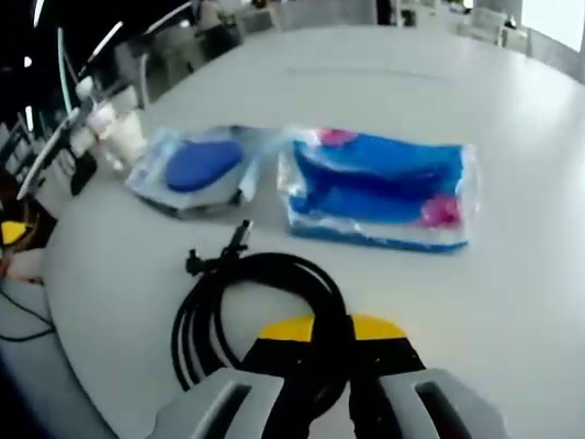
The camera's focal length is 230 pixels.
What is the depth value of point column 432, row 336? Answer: 10.0 centimetres
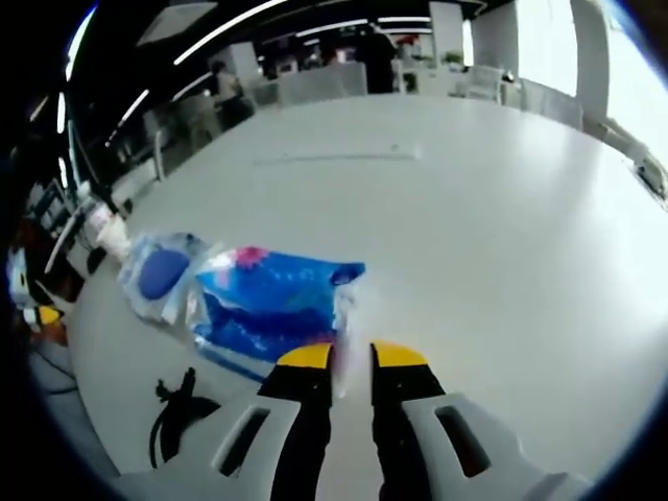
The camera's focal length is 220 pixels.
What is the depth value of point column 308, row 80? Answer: 81.4 centimetres
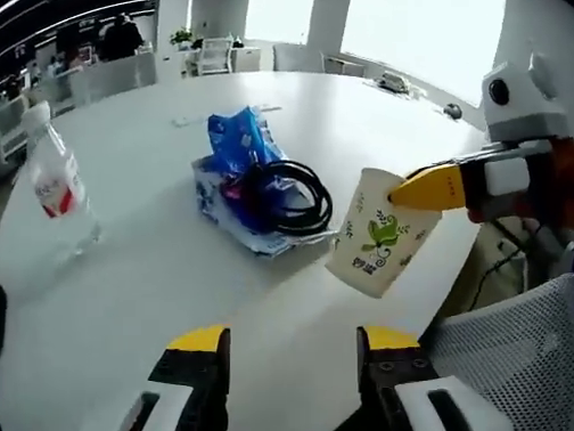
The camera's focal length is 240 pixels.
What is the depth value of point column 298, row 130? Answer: 50.7 centimetres
